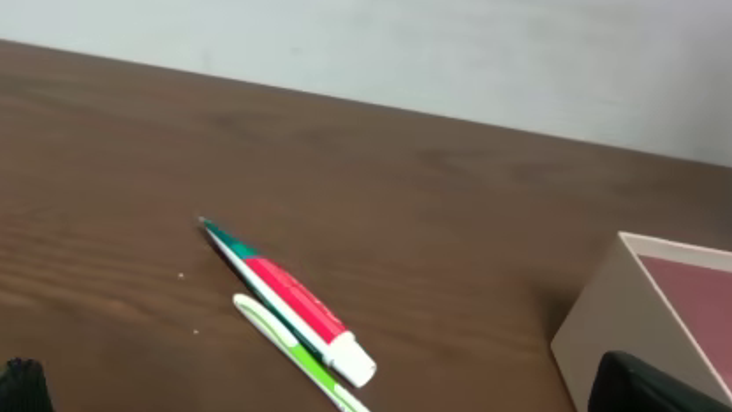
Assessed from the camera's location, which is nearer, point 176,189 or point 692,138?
point 176,189

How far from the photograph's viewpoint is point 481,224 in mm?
481

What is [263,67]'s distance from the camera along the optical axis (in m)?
0.598

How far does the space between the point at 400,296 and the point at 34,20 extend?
18.47 inches

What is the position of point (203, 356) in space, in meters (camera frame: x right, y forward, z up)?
(-0.087, 0.299, -0.080)

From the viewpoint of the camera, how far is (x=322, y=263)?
15.29 inches

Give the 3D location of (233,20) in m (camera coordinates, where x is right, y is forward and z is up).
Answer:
(-0.137, 0.567, 0.190)

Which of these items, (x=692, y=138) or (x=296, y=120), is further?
(x=692, y=138)

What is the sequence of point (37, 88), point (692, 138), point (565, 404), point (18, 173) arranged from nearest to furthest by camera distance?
point (565, 404) < point (18, 173) < point (37, 88) < point (692, 138)

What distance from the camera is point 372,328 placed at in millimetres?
350

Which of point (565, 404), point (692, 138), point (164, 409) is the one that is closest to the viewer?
point (164, 409)

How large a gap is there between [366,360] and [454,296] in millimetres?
107

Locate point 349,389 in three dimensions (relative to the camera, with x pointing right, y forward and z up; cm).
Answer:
(-1.0, 30.8, -9.7)

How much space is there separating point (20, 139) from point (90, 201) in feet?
0.322

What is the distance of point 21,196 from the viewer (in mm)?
364

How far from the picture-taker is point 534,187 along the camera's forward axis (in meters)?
0.560

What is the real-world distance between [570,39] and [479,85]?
0.335 feet

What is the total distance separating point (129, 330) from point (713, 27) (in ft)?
2.086

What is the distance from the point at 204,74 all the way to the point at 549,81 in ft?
1.226

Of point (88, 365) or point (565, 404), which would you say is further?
point (565, 404)

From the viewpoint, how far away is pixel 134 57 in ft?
1.896

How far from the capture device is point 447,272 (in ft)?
1.368

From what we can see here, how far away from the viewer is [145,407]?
0.874ft
